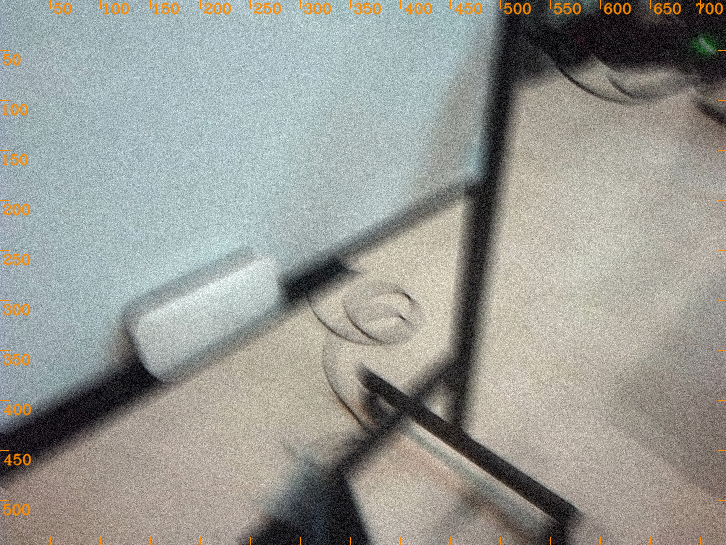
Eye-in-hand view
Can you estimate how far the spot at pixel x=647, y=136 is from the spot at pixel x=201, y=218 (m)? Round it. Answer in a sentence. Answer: As the crow flies, the spot at pixel x=201, y=218 to the spot at pixel x=647, y=136 is 2.8 m.
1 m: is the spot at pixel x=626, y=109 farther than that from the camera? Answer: yes
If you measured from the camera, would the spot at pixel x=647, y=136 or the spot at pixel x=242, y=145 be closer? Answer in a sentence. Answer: Of the spot at pixel x=647, y=136 and the spot at pixel x=242, y=145, nearest the camera position is the spot at pixel x=242, y=145.
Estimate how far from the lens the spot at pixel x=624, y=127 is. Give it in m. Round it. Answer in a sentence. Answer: Measured from the camera, the spot at pixel x=624, y=127 is 2.8 m away.
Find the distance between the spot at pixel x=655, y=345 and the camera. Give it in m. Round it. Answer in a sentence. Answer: The spot at pixel x=655, y=345 sits 1.4 m from the camera.
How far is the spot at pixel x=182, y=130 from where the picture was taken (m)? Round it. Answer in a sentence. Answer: From the viewpoint of this photo, the spot at pixel x=182, y=130 is 0.4 m away.
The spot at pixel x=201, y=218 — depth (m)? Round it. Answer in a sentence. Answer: From where the picture was taken, the spot at pixel x=201, y=218 is about 0.4 m away.
